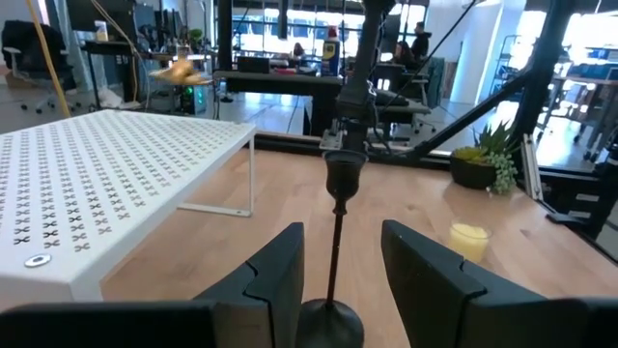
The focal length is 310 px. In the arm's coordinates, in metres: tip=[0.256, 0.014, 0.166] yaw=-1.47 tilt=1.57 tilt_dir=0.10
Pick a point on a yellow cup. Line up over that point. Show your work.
Yellow cup: pixel (468, 241)
Spot straight below the gripper: below the picture
Offset right in the picture ≈ 0.197 m
Offset up in the picture ≈ 0.238 m
Picture right, in the arm's axes = (cos(yaw), sin(yaw)) = (cos(-1.47), sin(-1.47)) = (0.101, -0.995)
Picture up, in the arm's axes = (-sin(yaw), cos(yaw)) = (0.995, 0.101)
Move = offset right × picture right + offset up × picture up = 0.197 × (0.101, -0.995) + 0.238 × (0.995, 0.101) = (0.257, -0.172) m
Target = tip + move = (0.256, 0.014) + (0.257, -0.172) = (0.513, -0.158) m
Distance to move = √(0.257² + (-0.172)²) = 0.309 m
Lined up before the move (within 0.02 m)? 0.309 ≥ 0.02, so no
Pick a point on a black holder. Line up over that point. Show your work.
Black holder: pixel (329, 322)
Spot straight below the gripper: below the picture
Offset right in the picture ≈ 0.020 m
Offset up in the picture ≈ 0.121 m
Picture right, in the arm's axes = (cos(yaw), sin(yaw)) = (cos(-1.47), sin(-1.47)) = (0.101, -0.995)
Picture up, in the arm's axes = (-sin(yaw), cos(yaw)) = (0.995, 0.101)
Move = offset right × picture right + offset up × picture up = 0.020 × (0.101, -0.995) + 0.121 × (0.995, 0.101) = (0.122, -0.008) m
Target = tip + move = (0.256, 0.014) + (0.122, -0.008) = (0.378, 0.006) m
Distance to move = √(0.122² + (-0.008)²) = 0.122 m
Lined up before the move (within 0.02 m)? 0.122 ≥ 0.02, so no
